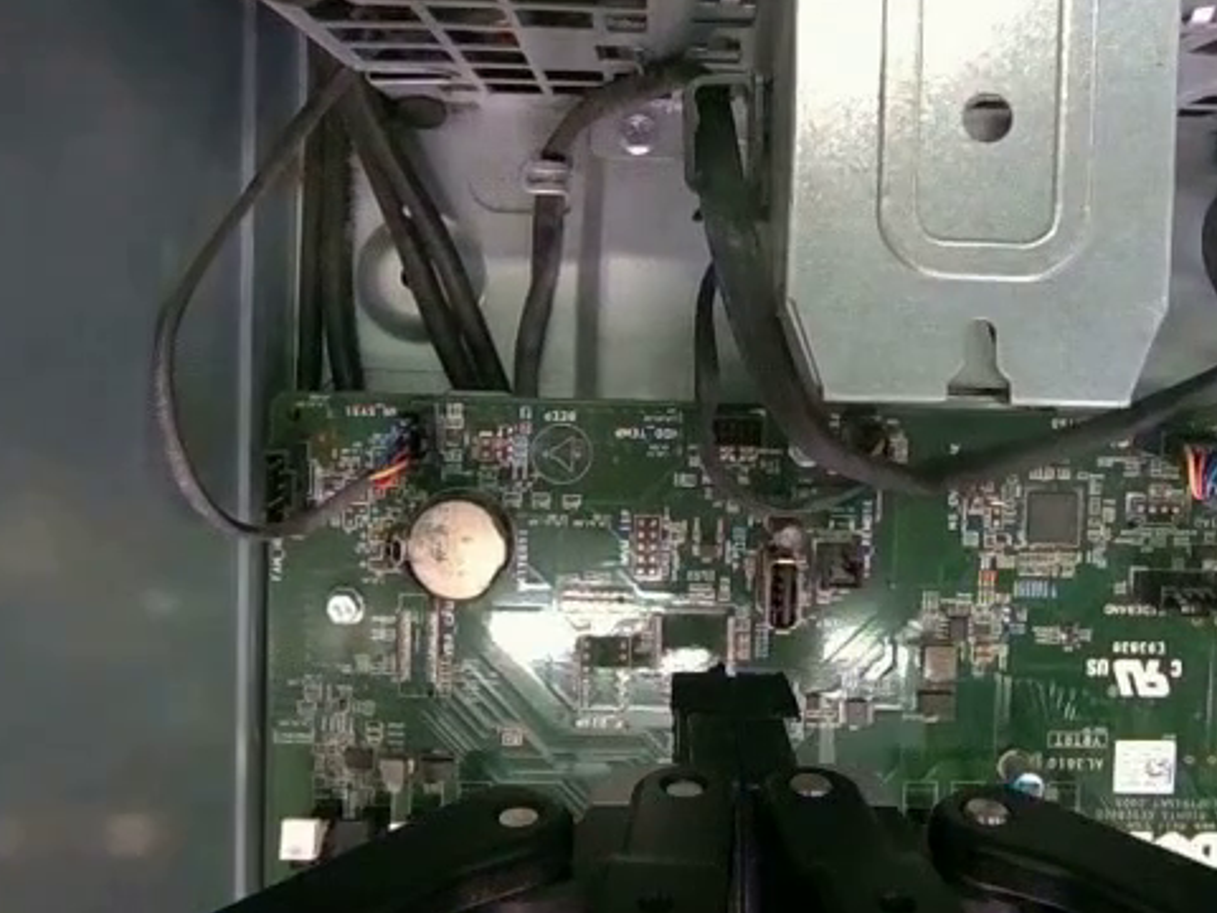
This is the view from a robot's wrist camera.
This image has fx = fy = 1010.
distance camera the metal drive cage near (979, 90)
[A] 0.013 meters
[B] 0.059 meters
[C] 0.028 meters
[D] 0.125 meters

[D]

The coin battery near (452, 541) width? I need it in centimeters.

2.1 centimeters

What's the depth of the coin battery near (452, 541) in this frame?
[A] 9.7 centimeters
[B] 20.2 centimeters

[B]

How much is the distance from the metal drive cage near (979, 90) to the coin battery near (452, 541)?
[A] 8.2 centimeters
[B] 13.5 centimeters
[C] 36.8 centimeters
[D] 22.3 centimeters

[B]

